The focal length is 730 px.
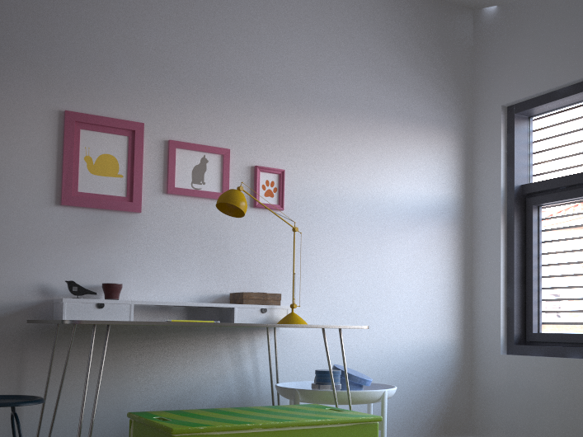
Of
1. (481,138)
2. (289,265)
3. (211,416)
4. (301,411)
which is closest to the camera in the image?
(211,416)

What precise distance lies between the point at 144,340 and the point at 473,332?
2117 millimetres

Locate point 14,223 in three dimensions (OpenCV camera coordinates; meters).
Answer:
(-1.23, 0.02, 3.31)

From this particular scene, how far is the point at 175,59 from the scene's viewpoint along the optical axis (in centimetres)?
379

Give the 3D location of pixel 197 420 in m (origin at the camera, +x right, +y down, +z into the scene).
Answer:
(-0.32, 0.68, 2.44)

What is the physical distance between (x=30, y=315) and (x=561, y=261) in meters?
2.89

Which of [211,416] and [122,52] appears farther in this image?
[122,52]

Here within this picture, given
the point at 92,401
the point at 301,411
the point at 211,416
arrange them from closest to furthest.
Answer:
the point at 211,416 < the point at 301,411 < the point at 92,401

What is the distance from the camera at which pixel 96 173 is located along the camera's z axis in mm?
3514

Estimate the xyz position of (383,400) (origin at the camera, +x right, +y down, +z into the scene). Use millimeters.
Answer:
(424, 835, 3287)

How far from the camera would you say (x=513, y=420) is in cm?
416

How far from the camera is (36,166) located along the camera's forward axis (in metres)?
3.39

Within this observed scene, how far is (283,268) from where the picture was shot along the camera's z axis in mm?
3944

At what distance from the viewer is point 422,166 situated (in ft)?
14.8

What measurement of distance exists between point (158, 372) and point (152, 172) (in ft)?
3.21

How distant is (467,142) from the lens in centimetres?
470

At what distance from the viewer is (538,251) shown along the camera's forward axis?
436 centimetres

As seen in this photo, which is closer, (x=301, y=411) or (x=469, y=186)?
(x=301, y=411)

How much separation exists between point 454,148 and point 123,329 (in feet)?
7.82

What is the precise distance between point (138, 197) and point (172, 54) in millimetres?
765

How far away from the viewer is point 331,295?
13.4 ft

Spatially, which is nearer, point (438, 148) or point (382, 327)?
point (382, 327)

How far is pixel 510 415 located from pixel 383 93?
205 cm
